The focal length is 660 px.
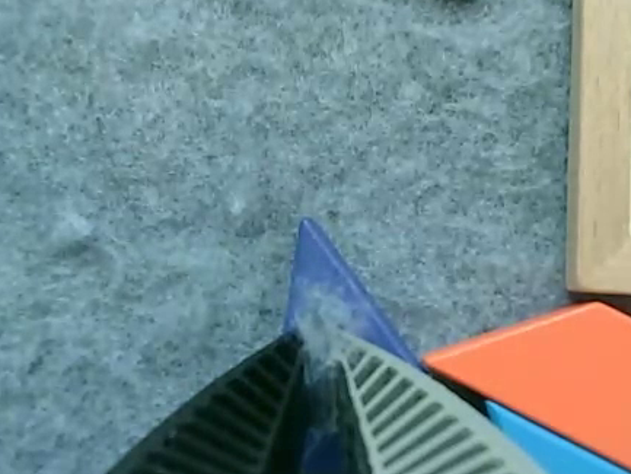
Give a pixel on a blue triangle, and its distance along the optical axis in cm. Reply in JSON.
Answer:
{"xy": [330, 295], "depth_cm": 12.3}

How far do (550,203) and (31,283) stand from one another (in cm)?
10.7

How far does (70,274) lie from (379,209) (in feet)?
0.213

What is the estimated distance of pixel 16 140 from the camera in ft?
0.472

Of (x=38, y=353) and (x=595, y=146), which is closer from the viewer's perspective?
(x=595, y=146)

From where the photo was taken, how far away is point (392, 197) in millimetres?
131

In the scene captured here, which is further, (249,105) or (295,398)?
(249,105)

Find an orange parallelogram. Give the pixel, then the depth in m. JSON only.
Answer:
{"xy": [628, 390], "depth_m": 0.114}

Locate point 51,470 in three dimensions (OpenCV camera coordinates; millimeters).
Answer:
(-53, 47, 137)

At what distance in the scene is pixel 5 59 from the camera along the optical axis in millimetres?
146

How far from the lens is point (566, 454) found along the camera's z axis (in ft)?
0.378

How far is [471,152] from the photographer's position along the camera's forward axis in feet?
0.425

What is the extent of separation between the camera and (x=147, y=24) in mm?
142

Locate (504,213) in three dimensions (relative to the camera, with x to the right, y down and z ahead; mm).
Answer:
(37, -5, 128)

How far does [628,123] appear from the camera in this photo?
118mm

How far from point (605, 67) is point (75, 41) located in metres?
0.107

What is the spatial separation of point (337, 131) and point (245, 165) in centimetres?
2.0

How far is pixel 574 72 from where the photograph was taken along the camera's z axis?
0.123m
